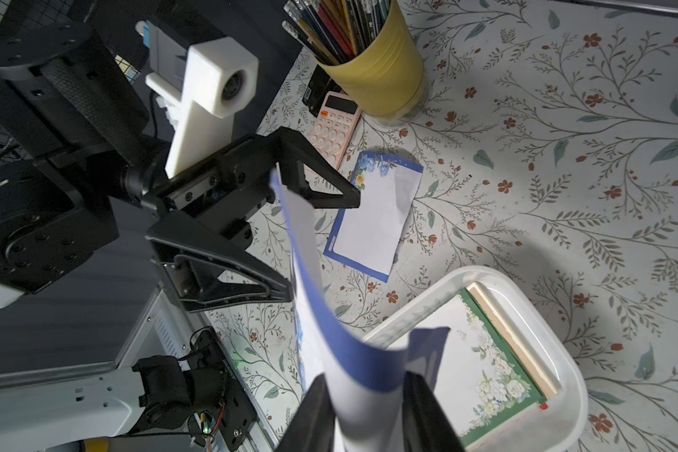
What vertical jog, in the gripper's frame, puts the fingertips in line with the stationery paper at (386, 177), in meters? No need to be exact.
Shift 0.06 m down.
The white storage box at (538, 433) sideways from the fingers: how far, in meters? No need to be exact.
Looks like 0.16 m to the right.
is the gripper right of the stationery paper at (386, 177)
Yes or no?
no
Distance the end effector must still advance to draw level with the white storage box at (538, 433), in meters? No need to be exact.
0.12 m more.
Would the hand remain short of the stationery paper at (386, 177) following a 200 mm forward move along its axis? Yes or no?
yes
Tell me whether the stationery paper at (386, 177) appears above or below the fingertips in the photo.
The stationery paper at (386, 177) appears above the fingertips in the photo.
